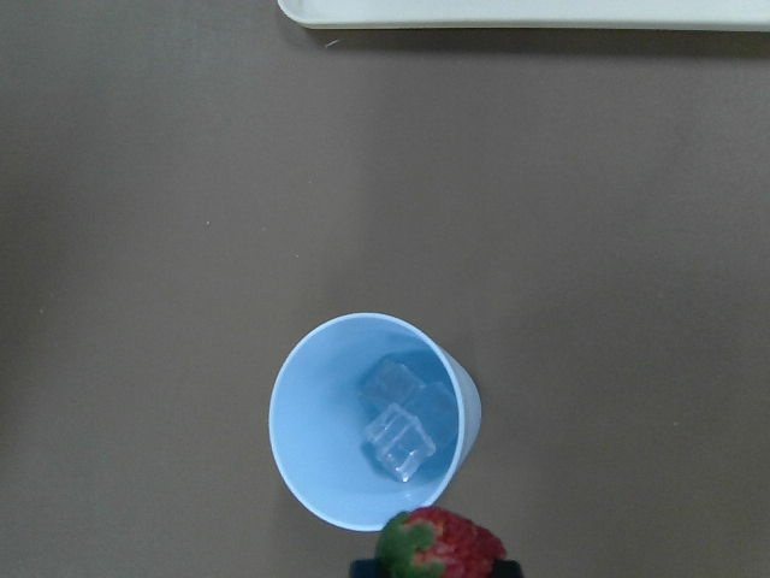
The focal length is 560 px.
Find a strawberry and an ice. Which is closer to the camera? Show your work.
Strawberry: at (428, 542), depth ≈ 13.4 cm
Ice: at (397, 436), depth ≈ 25.2 cm
Depths: 13.4 < 25.2
Closer: strawberry
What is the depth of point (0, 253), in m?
0.41
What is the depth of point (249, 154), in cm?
34.2
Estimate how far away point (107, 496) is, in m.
0.34
